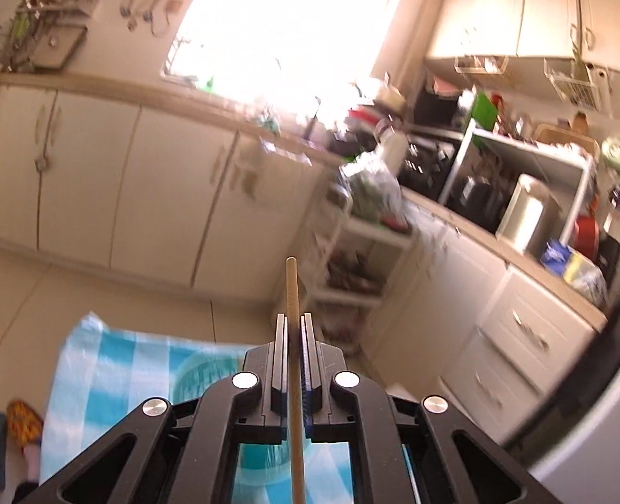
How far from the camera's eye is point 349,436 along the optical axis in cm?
6.6

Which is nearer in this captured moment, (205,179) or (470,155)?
(205,179)

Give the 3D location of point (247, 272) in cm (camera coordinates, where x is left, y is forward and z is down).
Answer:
(26.5, 121.4, 8.9)

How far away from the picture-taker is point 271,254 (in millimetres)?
1207

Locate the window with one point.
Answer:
(286, 19)

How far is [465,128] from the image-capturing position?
3.838 ft

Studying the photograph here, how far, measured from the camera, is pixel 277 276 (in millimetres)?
1267

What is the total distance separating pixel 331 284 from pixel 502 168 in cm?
115.8

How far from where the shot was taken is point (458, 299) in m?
0.878

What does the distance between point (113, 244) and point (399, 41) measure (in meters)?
1.951

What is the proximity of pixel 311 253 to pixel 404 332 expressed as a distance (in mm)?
481

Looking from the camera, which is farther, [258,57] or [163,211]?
[258,57]

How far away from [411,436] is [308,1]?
6.307 feet

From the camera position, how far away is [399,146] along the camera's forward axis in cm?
123.0

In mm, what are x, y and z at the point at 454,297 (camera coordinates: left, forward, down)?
(-496, 895, 153)

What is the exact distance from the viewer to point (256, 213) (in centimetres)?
109.8

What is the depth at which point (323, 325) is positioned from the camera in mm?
1185

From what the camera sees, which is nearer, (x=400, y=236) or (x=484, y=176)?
(x=400, y=236)
